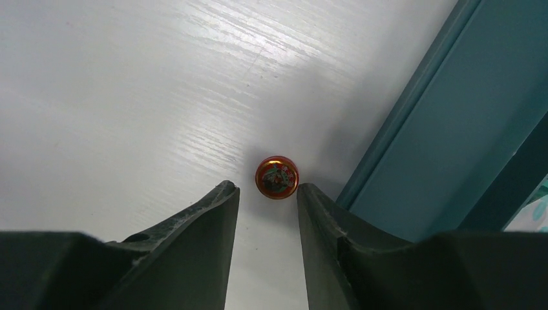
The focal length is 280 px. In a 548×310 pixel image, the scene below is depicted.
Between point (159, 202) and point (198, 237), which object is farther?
point (159, 202)

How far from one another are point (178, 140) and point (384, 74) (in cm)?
12.4

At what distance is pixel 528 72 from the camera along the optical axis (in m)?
0.144

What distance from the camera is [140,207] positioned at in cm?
18.2

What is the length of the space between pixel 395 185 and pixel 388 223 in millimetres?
25

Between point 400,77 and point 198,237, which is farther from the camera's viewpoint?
point 400,77

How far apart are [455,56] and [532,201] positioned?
8.8 cm

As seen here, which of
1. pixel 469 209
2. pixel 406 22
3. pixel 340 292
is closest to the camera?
pixel 340 292

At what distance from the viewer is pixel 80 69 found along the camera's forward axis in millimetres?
164

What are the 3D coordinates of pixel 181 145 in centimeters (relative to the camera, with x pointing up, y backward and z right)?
(0.5, -17.0, -5.5)

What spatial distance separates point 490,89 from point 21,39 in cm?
26.7

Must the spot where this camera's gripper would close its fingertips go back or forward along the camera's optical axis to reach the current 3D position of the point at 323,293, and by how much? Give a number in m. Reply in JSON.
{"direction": "back", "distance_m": 0.063}

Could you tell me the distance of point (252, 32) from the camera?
15.1 centimetres

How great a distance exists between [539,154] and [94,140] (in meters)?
0.253

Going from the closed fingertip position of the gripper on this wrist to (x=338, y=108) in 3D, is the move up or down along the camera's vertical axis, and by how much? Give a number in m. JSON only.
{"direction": "up", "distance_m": 0.044}

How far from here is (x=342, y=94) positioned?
15.5 cm

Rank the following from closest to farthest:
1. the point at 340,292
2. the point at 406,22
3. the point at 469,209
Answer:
the point at 340,292
the point at 406,22
the point at 469,209

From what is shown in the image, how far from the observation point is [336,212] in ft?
0.324

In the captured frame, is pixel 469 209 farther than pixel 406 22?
Yes

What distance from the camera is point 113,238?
0.190 m

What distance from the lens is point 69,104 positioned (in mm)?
169

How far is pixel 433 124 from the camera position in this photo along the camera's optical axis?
6.06 inches

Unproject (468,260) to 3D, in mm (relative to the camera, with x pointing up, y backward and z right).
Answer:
(-12, -32, 23)

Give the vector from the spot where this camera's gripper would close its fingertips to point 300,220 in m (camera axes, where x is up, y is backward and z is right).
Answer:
(-0.018, -0.004, 0.018)

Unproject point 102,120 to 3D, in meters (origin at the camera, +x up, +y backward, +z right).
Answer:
(0.020, -0.170, -0.104)

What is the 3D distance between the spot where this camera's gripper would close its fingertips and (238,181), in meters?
0.029
